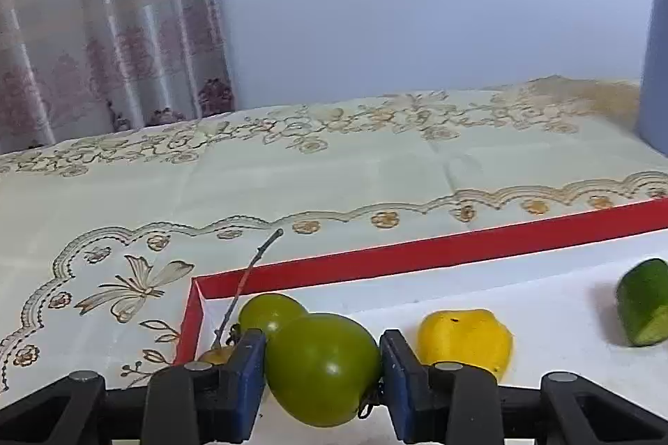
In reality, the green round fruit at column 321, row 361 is 3 centimeters wide.
